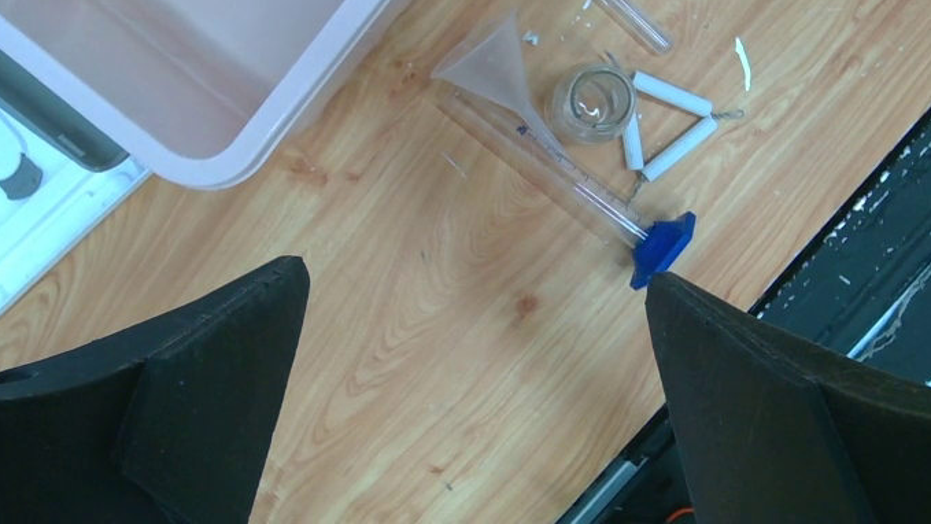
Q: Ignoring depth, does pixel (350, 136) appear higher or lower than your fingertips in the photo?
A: higher
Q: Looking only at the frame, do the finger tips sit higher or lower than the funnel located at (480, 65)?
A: lower
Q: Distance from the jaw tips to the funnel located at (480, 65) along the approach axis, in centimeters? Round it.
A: about 20 centimeters
